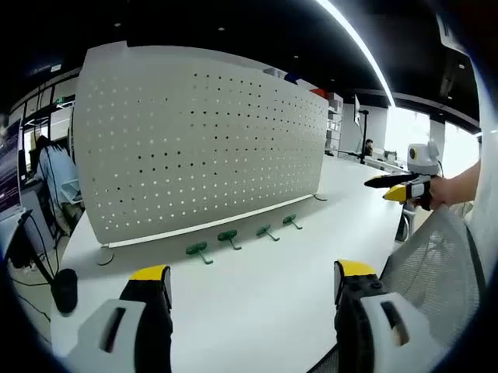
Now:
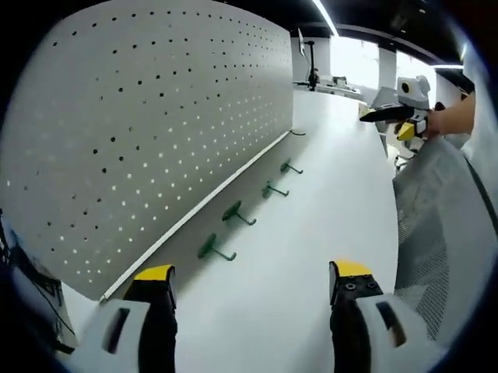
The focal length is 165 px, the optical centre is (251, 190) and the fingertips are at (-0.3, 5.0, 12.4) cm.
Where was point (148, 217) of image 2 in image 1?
[156, 215]
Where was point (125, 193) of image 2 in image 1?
[148, 192]
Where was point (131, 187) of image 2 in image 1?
[153, 190]
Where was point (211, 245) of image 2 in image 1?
[199, 249]
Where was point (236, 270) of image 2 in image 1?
[211, 273]
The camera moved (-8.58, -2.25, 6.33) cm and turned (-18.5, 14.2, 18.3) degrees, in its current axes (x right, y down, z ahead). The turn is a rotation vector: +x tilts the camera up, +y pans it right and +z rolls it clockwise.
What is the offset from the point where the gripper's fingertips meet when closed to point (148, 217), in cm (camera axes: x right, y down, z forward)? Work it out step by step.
Same point in image 1: (156, 215)
Lens distortion: too large to triangulate
Estimated depth ≈ 20.3 cm
Right of the camera ≈ -14.9 cm
Down from the camera ≈ 4.0 cm
From the fingertips = (right, down, depth) - fingertips = (-14.9, 4.0, 20.3) - (-0.3, 5.0, 12.4) = (-14.6, -1.0, 7.9) cm
Between the fingers? no
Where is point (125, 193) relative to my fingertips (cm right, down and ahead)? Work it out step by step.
Same point in image 1: (148, 192)
Lens distortion: too large to triangulate
Estimated depth ≈ 16.3 cm
Right of the camera ≈ -15.7 cm
Down from the camera ≈ 0.5 cm
From the fingertips = (right, down, depth) - fingertips = (-15.7, 0.5, 16.3) - (-0.3, 5.0, 12.4) = (-15.4, -4.5, 3.9) cm
Between the fingers? no
